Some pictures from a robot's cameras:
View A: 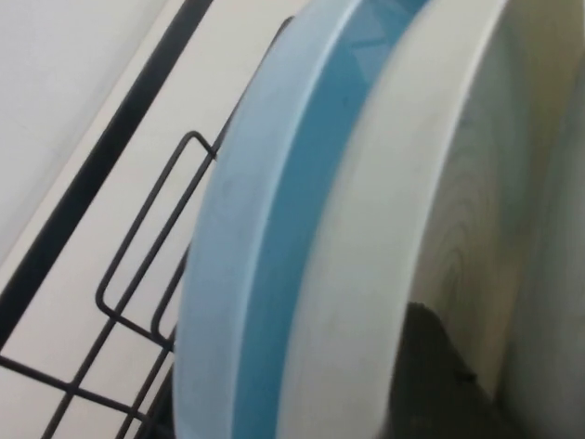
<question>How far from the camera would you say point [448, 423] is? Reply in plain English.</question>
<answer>The camera is 70 mm from point [448, 423].</answer>
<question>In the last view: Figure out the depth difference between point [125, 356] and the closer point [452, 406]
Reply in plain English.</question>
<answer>I'd say 257 mm.</answer>
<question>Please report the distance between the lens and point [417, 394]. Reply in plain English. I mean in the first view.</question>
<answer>Roughly 78 mm.</answer>
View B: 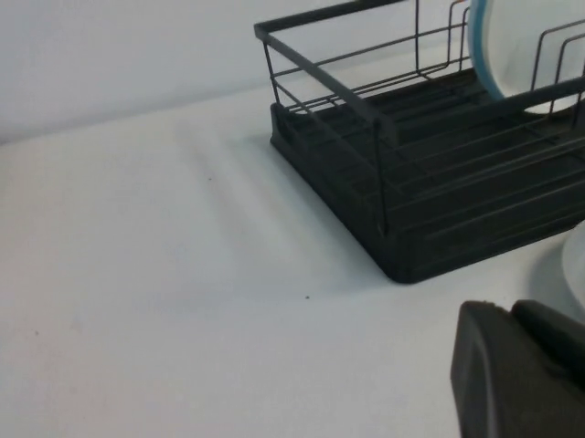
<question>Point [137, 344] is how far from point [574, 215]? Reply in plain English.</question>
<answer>That's roughly 342 mm.</answer>
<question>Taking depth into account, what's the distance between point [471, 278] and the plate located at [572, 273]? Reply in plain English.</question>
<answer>Roughly 66 mm.</answer>
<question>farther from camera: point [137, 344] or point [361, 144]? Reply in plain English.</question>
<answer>It's point [361, 144].</answer>
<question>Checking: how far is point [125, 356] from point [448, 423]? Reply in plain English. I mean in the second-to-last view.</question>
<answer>Best guess: 293 mm.</answer>
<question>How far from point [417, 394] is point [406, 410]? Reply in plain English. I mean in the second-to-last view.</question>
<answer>~6 mm</answer>
